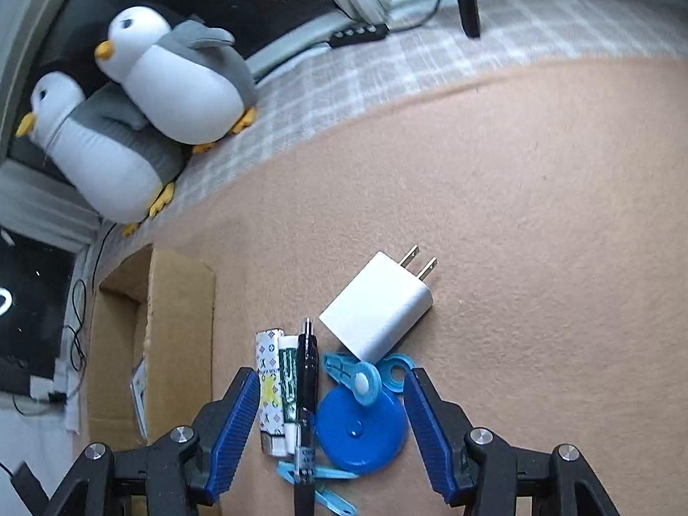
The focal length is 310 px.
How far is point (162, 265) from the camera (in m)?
0.20
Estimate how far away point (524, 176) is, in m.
0.14
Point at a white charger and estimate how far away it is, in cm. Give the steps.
Location: (386, 299)
Edge pixels: (358, 273), (414, 324)
Apparent size = sqrt((414 - 358)**2 + (324 - 273)**2) = 76 px
Actual size ~ 3.7 cm
Distance = focal length * actual size / apparent size = 310 * 3.7 / 76 = 15.1 cm
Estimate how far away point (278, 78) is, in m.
0.31
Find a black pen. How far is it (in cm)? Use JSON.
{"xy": [308, 345], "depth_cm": 17.4}
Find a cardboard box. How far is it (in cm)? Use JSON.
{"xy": [153, 308], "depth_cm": 18.9}
